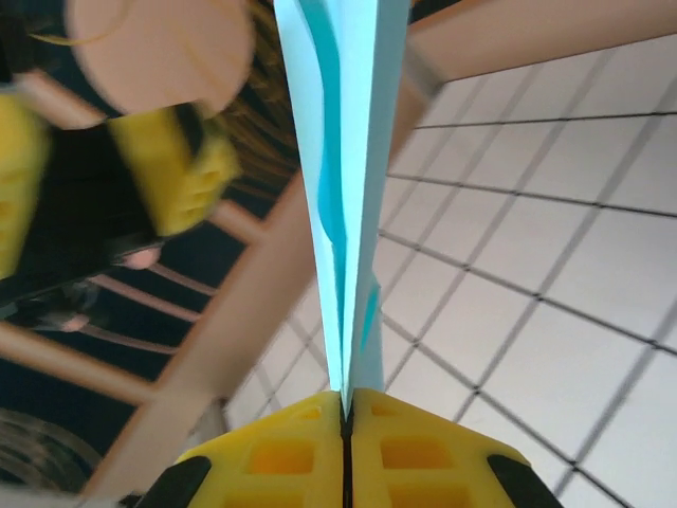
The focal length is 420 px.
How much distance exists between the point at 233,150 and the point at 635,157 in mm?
558

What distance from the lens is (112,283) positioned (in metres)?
0.677

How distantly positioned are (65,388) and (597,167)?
814 mm

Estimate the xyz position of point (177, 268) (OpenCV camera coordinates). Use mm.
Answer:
(-273, 17, 708)

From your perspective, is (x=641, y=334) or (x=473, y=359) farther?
(x=473, y=359)

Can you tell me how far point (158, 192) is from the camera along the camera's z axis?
0.609ft

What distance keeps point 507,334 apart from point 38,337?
68.6 centimetres

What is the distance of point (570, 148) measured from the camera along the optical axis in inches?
17.07

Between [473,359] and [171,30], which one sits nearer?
[473,359]

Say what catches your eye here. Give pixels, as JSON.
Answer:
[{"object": "thin folded layers", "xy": [344, 159]}]

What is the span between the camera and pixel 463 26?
61.8 cm

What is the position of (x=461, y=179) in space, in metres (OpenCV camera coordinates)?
(0.163, -0.105, 0.552)

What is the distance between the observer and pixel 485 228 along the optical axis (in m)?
0.471

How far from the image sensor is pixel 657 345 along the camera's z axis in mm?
283

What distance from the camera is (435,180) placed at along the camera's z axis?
1.966 ft

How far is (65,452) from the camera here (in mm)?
707

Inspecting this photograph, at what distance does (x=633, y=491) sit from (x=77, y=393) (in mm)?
762

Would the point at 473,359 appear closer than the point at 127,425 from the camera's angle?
Yes
